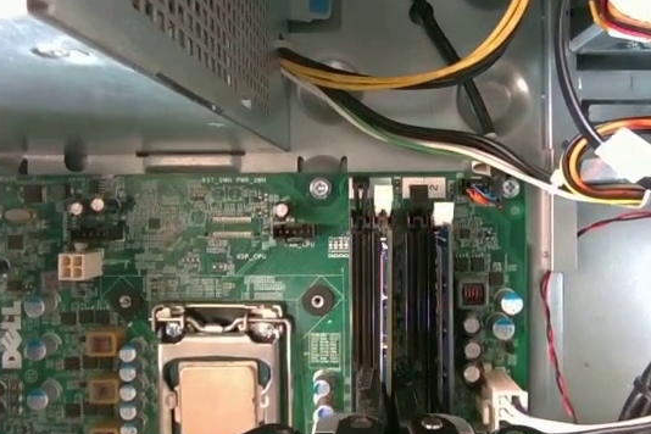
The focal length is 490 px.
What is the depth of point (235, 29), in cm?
11.6
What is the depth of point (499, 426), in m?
0.163
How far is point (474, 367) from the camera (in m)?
0.174
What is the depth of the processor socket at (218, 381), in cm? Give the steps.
Real span ≈ 5.0 cm
Edge pixels: (158, 386), (291, 377)
Span in pixels = √((291 - 158)² + (386 - 377)²) = 133 px
Distance = focal length × real span / span in pixels = 490 × 5.0 / 133 = 18.4 cm
